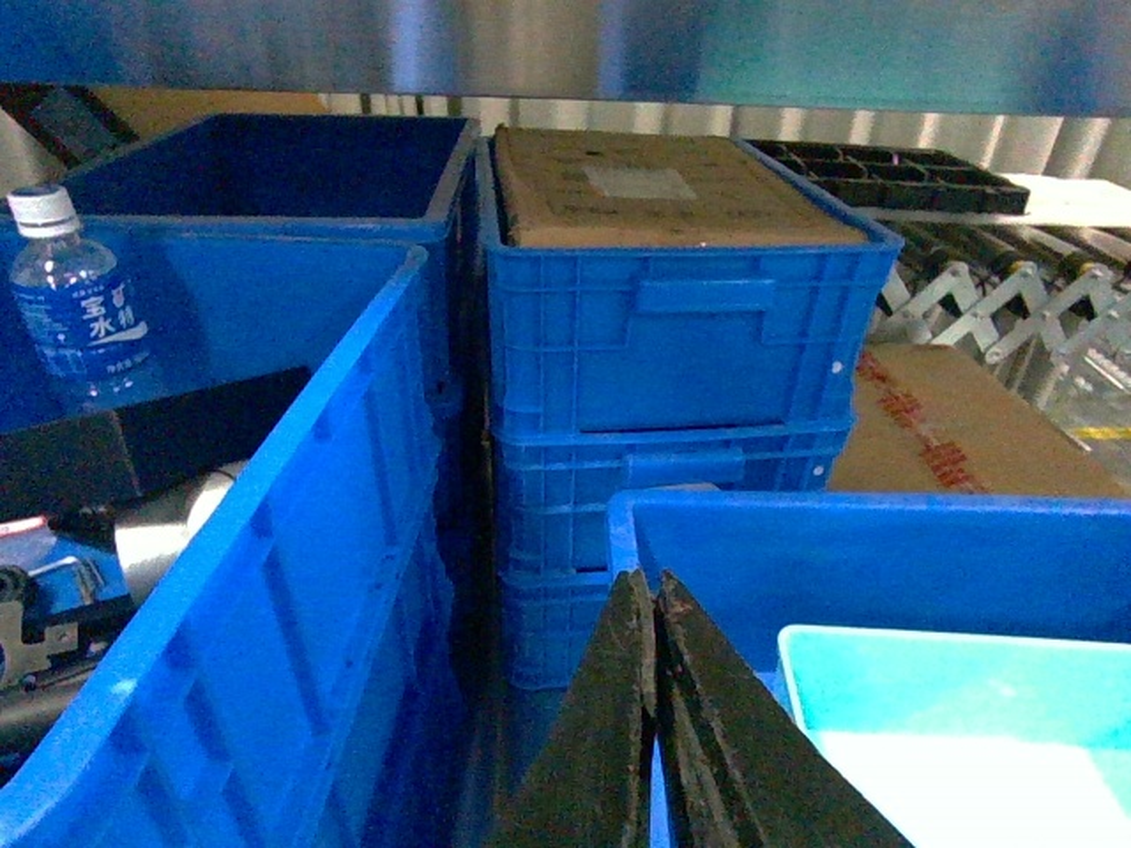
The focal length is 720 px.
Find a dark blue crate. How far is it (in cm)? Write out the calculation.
Position in the image: (614, 340)
Edge pixels: (488, 288), (879, 288)
Span in pixels = 879 − 488 = 391 px
True span ≈ 30.8 cm
Distance = focal length × true span / span in pixels = 720 × 30.8 / 391 = 56.7 cm
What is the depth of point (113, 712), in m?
0.178
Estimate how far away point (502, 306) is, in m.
0.527
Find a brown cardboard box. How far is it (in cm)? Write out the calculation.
Position in the image: (578, 189)
Edge pixels: (502, 186), (809, 200)
Span in pixels = √((809 − 502)² + (200 − 186)²) = 307 px
True span ≈ 28.7 cm
Distance = focal length × true span / span in pixels = 720 × 28.7 / 307 = 67.3 cm
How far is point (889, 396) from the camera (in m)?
0.936
